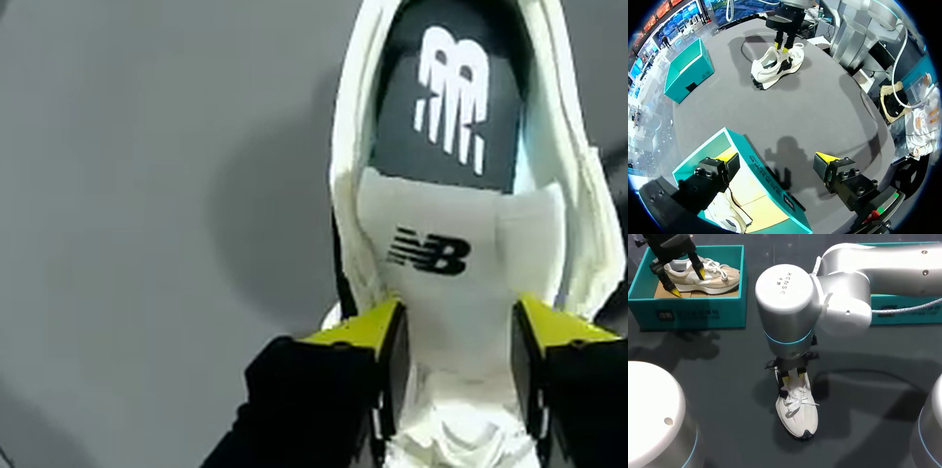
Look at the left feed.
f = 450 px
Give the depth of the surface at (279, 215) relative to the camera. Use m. About 0.23 meters
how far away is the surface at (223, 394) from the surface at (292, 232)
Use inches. About 4 inches
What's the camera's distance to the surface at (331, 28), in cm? About 22 centimeters
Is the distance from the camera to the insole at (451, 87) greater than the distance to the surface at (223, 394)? No
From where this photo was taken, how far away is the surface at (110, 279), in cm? About 26 centimeters
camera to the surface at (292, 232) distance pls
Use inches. About 9 inches
